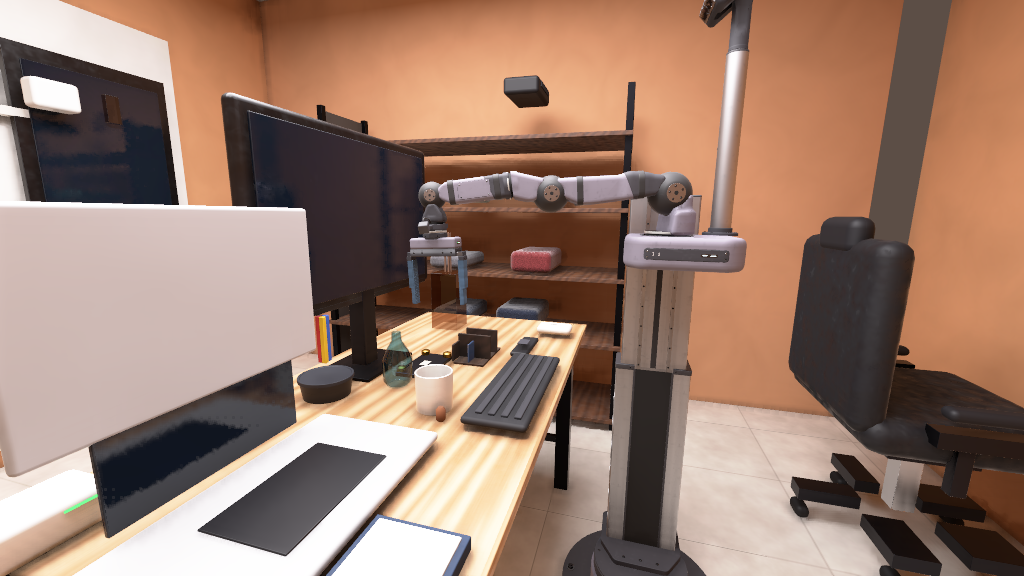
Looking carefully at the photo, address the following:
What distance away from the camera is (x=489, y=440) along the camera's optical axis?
33.55 inches

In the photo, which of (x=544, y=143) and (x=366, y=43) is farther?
(x=366, y=43)

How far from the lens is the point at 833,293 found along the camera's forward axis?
4.772 feet

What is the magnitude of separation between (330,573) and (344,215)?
0.831 metres

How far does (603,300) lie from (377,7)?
2.582 metres

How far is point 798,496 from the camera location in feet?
5.385

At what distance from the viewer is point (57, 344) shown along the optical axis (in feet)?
1.554

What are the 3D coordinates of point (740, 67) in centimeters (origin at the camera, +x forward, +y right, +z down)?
(102.8, 57.4, -55.4)

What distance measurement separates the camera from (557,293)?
2.858 meters

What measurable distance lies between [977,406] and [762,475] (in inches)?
33.08

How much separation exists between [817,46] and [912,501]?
2234 millimetres

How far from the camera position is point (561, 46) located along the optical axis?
2.584 m

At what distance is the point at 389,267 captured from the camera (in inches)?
51.71

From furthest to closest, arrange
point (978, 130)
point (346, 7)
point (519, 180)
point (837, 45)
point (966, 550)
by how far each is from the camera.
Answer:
point (346, 7) → point (837, 45) → point (978, 130) → point (966, 550) → point (519, 180)

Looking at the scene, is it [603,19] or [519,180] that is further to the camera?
[603,19]

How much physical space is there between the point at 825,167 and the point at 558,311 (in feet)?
5.801

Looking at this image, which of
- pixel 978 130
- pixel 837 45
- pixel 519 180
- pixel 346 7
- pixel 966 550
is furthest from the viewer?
pixel 346 7

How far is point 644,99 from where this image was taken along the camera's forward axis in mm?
2506

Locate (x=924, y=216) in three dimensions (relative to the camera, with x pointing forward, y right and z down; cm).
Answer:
(215.3, 217.1, -37.6)

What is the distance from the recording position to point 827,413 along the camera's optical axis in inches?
99.19

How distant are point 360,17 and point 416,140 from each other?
1.346m

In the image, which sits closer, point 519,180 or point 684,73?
point 519,180

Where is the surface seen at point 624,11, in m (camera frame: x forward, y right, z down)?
(2.456, 0.676, -1.661)
